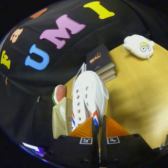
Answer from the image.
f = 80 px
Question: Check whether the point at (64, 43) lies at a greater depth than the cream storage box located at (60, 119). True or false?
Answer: true

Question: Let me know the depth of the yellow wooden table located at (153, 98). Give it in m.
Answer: Its depth is about 0.203 m.

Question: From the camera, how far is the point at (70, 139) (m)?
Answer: Somewhere near 0.064 m.

